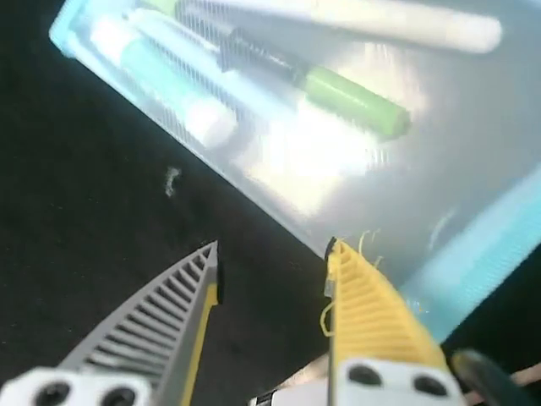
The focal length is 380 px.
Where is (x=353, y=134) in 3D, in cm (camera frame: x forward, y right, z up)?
(19.0, 4.2, 3.3)

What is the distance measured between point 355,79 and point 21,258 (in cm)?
26.5

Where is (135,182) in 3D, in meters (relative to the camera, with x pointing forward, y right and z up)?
(0.259, -0.091, 0.013)

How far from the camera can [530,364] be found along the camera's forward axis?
0.189 metres

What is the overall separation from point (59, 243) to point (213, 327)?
0.129m

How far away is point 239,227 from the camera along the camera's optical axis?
0.240 metres

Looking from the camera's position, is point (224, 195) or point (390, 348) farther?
point (224, 195)

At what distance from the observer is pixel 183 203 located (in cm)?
25.0

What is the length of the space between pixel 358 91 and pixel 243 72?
0.063m

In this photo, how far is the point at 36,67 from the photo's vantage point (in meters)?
0.280

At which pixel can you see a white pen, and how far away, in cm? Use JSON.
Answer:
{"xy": [381, 21], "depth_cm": 21.2}

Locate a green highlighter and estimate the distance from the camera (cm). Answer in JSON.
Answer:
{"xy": [355, 101], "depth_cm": 19.6}

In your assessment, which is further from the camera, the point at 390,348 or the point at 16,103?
the point at 16,103

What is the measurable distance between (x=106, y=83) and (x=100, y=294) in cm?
14.7

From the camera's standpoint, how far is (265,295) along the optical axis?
237mm

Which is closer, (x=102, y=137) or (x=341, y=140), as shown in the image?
(x=341, y=140)

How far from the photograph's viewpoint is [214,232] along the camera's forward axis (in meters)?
0.244

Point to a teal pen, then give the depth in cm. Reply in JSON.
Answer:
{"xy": [161, 80], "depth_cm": 21.9}

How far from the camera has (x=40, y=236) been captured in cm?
27.9

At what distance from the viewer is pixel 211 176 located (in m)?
0.233
